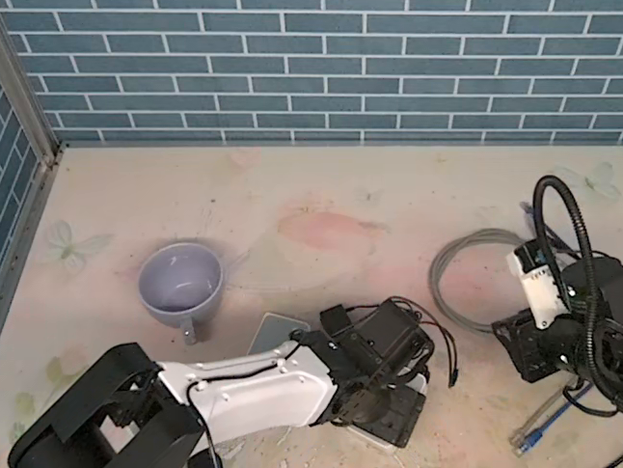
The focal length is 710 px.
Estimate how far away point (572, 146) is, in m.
1.283
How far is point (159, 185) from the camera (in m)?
1.194
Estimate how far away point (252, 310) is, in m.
1.023
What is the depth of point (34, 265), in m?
1.089
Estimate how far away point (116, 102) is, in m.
1.208
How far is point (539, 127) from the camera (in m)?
1.258
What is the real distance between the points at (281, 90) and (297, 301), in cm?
36.4
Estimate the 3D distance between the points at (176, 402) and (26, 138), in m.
0.906
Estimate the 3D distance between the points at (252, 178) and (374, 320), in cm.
54.8
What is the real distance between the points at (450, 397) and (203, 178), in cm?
55.8
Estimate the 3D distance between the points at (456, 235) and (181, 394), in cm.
68.9
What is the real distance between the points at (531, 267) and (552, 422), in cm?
27.4
